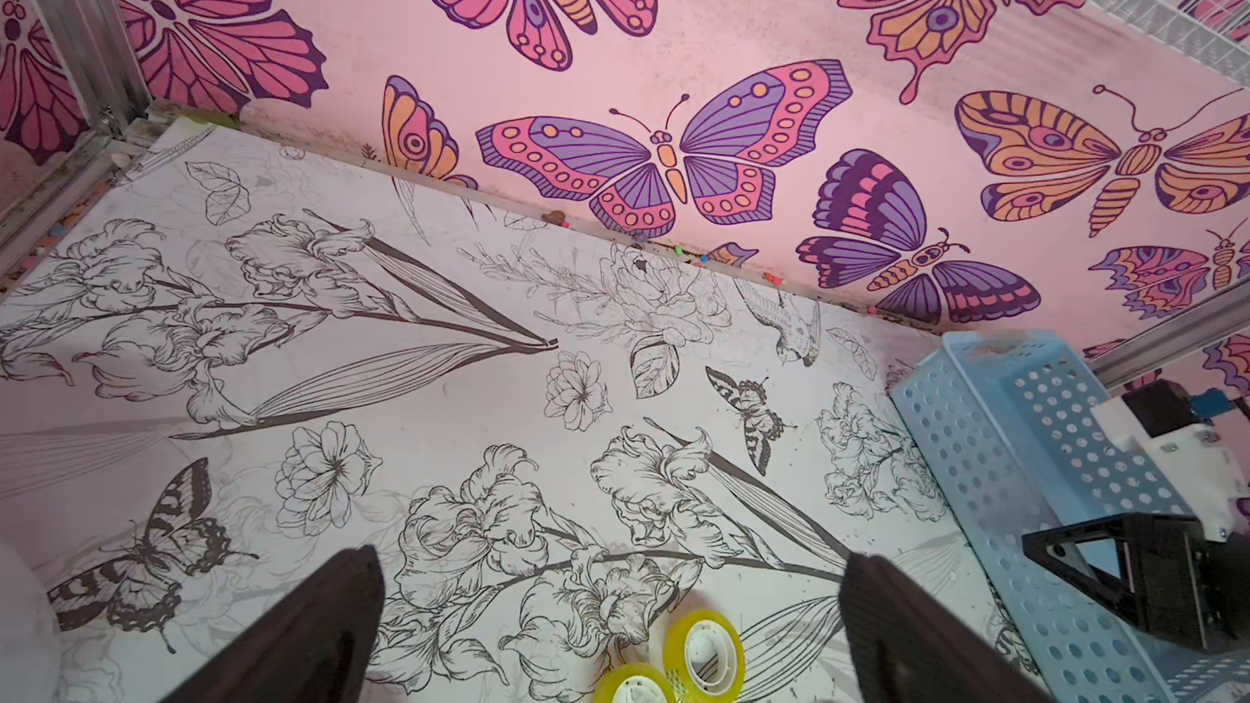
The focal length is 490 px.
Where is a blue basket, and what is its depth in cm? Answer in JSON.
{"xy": [1036, 494], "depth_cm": 38.9}
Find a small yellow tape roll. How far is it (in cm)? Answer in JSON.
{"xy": [703, 655], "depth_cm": 31.6}
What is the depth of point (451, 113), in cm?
45.3
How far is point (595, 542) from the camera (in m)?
0.334
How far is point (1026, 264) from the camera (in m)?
0.565
